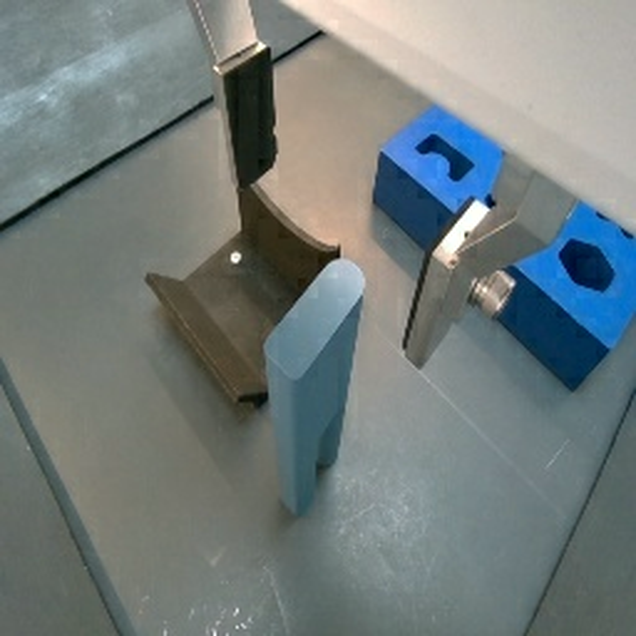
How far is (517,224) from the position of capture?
0.092 meters

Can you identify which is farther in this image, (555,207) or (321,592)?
(321,592)

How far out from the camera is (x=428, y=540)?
267 millimetres

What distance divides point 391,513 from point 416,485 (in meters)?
0.025

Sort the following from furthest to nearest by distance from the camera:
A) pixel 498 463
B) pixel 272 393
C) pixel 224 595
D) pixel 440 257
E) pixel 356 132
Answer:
1. pixel 356 132
2. pixel 498 463
3. pixel 224 595
4. pixel 272 393
5. pixel 440 257

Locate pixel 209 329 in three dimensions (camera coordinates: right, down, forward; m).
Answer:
(-0.083, 0.007, 0.318)

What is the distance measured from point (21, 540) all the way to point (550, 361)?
39.7 centimetres

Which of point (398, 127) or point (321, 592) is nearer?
point (321, 592)

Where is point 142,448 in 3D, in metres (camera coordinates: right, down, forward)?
(-0.127, 0.074, 0.292)

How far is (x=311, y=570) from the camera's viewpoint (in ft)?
0.846

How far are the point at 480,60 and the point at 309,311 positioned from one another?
0.105 metres

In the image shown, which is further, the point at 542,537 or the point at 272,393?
the point at 542,537

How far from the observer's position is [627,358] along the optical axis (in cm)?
33.3

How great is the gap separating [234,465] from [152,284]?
12.8 cm

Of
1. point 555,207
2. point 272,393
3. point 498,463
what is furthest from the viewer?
point 498,463

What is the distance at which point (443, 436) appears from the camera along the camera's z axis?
11.82 inches

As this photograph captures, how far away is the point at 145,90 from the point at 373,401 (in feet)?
1.226

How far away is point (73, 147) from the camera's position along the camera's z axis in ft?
1.360

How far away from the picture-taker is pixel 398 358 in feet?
1.083

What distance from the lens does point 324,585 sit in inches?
10.00

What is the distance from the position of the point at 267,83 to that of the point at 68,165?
367 millimetres

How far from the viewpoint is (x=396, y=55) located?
81 millimetres

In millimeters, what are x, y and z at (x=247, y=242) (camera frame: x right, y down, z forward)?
(-61, -55, 374)
